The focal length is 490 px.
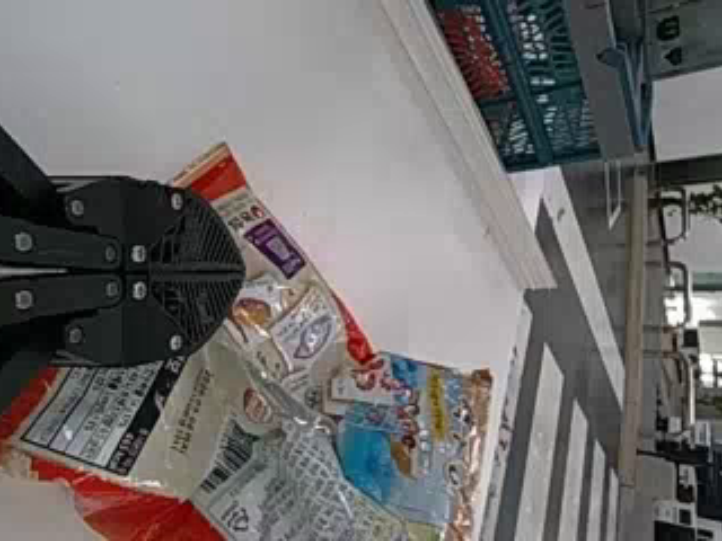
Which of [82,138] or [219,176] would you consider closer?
[82,138]

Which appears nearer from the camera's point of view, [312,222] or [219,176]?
[219,176]

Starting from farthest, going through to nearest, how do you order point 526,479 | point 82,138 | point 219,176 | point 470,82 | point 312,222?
point 526,479
point 470,82
point 312,222
point 219,176
point 82,138

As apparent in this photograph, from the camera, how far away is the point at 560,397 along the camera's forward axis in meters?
3.50

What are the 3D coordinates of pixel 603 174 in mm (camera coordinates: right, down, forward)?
(2704, -1070, 5291)

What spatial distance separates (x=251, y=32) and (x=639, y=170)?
29.931ft

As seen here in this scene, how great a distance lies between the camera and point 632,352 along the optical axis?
6052 mm

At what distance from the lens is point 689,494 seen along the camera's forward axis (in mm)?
7187

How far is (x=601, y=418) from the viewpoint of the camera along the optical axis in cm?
469.3

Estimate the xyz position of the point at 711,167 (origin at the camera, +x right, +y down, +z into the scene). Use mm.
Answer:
(6595, -1933, 8767)

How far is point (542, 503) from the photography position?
3.08 metres

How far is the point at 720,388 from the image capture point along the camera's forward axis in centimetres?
1100.6

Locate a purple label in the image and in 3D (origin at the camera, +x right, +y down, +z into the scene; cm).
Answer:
(276,246), at (-4.8, -1.4, 28.3)

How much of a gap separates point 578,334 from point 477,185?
13.147 ft

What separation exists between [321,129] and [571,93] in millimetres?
256

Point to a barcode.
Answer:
(224, 458)

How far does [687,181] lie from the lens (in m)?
8.86

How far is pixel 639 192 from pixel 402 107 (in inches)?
326.89

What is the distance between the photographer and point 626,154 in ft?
1.51
